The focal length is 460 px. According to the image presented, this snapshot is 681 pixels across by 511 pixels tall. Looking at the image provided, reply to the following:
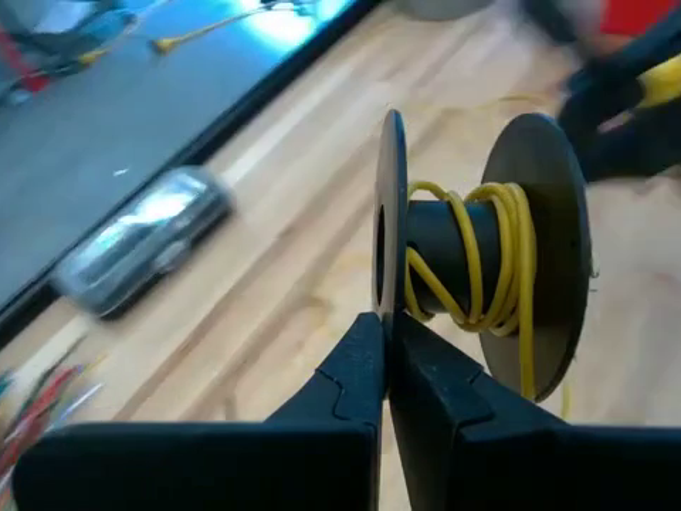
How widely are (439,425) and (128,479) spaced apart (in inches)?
1.66

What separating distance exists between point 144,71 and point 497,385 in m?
2.673

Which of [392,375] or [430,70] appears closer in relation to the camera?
[392,375]

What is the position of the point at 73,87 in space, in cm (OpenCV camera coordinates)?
(-141.4, -88.8, 238.7)

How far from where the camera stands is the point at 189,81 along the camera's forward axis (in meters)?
2.170

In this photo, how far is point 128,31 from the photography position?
8.807 feet

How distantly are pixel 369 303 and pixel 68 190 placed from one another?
74.01 inches

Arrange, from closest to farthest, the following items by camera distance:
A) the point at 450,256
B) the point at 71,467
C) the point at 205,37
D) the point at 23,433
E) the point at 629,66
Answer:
the point at 71,467 < the point at 450,256 < the point at 629,66 < the point at 23,433 < the point at 205,37

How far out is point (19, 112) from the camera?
2.343 meters

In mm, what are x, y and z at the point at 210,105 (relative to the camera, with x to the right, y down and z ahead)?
(-568, -654, 1997)

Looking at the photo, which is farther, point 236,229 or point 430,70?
point 430,70

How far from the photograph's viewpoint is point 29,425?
0.321 meters

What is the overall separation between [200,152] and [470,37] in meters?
0.333

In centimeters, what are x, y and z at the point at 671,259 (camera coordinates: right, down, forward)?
(22.7, 0.3, 31.6)

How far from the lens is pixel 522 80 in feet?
1.528

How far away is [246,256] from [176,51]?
2412 millimetres

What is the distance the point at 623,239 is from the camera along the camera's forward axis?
33.3 cm

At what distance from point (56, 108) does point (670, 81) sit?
268.8 centimetres

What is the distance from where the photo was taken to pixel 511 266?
11.8 centimetres

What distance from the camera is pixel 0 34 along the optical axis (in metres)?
2.442

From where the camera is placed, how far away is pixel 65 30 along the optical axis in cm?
256.5

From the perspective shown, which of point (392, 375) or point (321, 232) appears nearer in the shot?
point (392, 375)

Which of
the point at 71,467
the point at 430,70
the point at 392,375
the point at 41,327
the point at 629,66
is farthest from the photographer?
the point at 430,70
